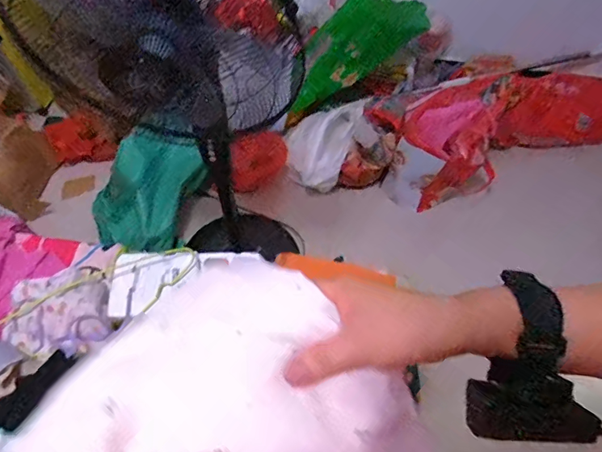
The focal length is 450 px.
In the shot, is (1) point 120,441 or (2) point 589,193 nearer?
(1) point 120,441

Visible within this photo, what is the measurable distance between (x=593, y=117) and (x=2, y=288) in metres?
1.49

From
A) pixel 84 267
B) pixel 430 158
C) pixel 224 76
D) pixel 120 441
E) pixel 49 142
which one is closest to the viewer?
pixel 120 441

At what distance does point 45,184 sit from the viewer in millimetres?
1422

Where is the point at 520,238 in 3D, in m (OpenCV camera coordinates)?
(0.661, 0.034, 1.399)

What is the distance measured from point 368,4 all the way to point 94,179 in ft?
3.37

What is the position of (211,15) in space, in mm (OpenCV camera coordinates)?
(-149, -349, 714)

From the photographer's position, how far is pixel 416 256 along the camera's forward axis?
152.6cm

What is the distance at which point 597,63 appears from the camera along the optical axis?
3.943 feet

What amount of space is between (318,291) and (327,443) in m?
0.10

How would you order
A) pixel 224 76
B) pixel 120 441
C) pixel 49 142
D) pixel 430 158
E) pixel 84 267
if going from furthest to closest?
pixel 49 142
pixel 430 158
pixel 84 267
pixel 224 76
pixel 120 441

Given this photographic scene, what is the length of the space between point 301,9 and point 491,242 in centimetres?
94.5

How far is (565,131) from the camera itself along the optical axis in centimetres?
131.3

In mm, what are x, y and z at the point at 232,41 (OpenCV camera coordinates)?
(-120, -321, 751)

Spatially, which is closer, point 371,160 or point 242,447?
point 242,447

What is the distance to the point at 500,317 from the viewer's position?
0.976 feet

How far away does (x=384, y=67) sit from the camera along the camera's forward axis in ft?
4.40

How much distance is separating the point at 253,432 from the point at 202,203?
3.382ft

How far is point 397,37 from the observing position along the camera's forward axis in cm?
127.4

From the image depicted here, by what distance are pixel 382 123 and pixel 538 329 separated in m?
1.07

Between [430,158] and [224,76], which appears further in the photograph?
[430,158]

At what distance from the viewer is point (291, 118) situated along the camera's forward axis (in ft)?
4.90

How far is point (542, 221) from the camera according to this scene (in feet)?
4.43
